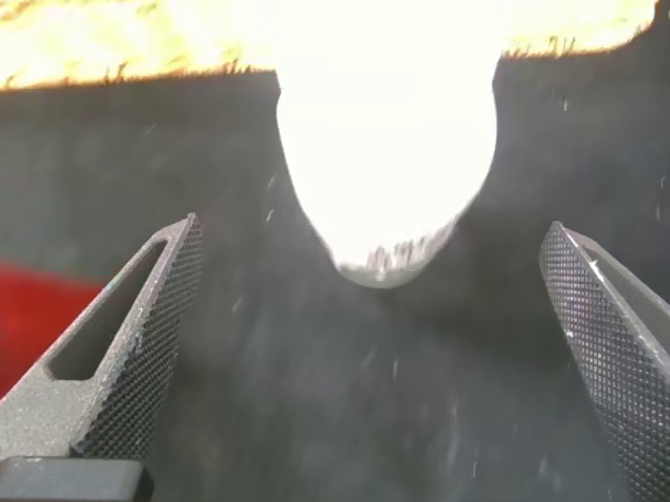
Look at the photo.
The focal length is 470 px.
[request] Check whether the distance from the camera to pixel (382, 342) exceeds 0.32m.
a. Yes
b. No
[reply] b
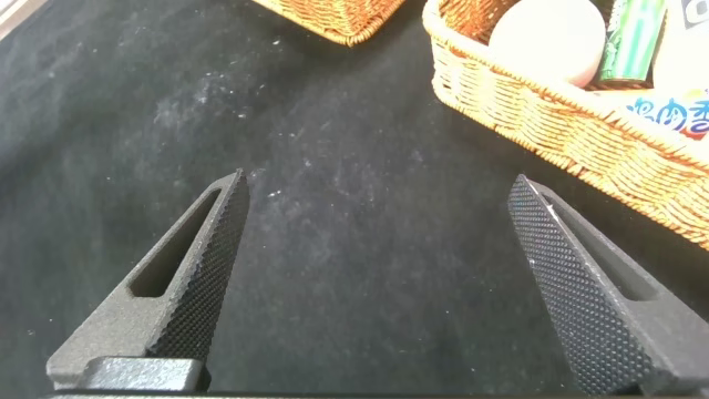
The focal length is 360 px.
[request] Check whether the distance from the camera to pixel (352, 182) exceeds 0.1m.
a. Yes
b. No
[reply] a
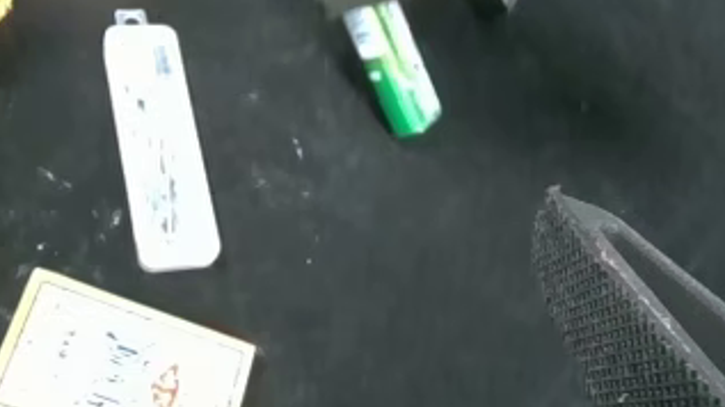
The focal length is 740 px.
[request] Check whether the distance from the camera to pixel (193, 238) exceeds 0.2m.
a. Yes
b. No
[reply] a
